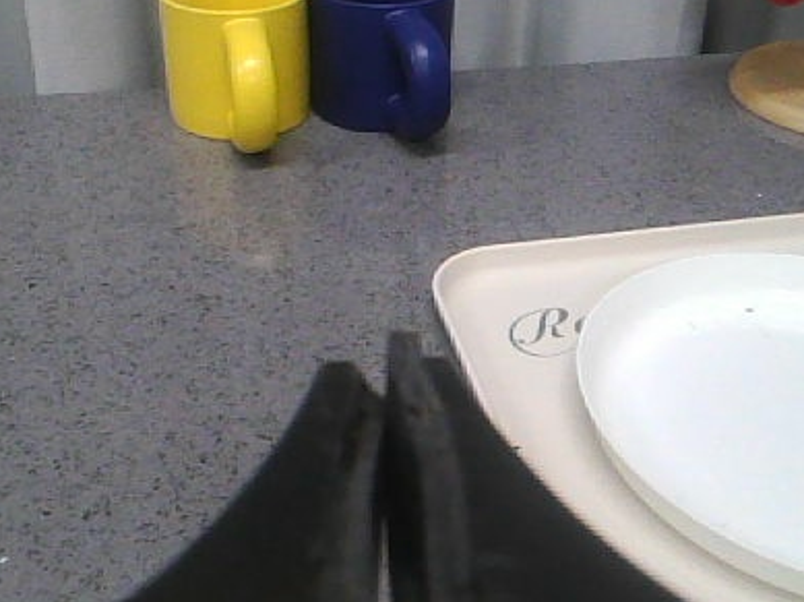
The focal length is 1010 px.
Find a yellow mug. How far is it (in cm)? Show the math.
Location: (228, 19)
Edge pixels: (165, 61), (305, 58)
Size in the image = √((305 - 165)² + (61 - 58)²) = 140 px
True size ≈ 8.3 cm
Depth = focal length × true size / size in the image = 1010 × 8.3 / 140 = 59.9 cm
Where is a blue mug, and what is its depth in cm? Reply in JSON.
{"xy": [381, 15], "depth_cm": 57.1}
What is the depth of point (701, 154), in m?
0.586
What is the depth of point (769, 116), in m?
0.622
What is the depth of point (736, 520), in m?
0.342
